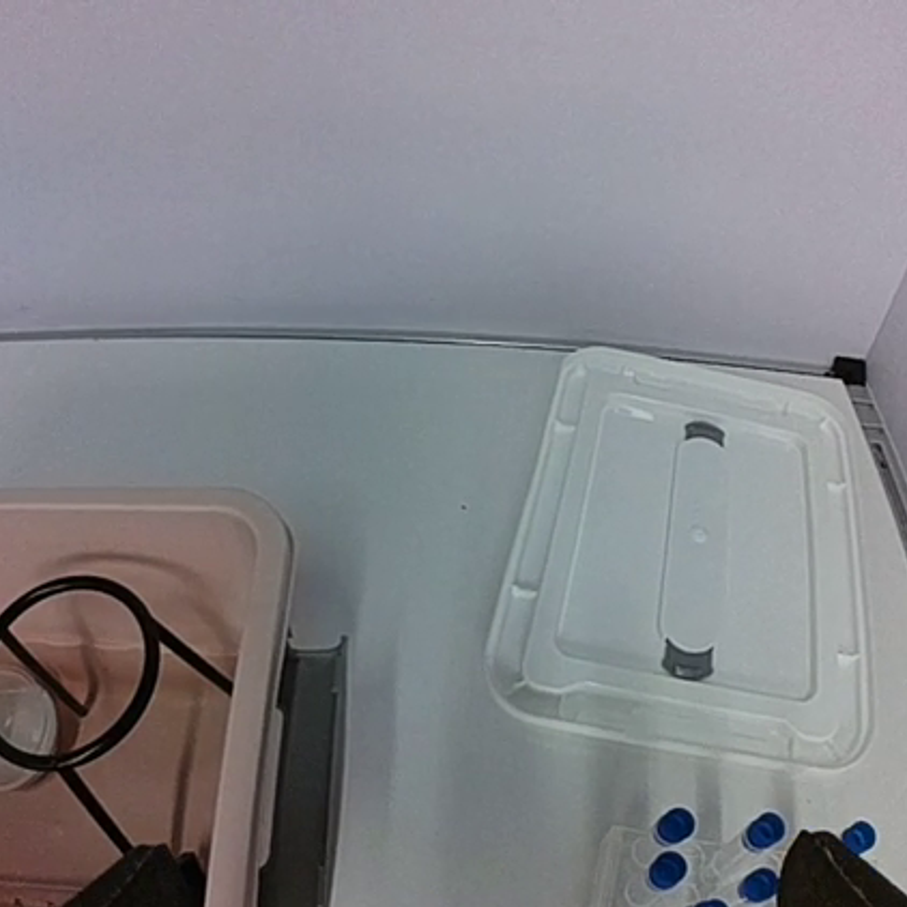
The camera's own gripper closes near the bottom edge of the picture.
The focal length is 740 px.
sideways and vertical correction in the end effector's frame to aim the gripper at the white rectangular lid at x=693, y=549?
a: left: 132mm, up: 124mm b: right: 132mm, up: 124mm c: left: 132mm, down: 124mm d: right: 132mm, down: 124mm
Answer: d
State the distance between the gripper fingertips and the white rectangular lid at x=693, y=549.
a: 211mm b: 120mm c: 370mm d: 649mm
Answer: c
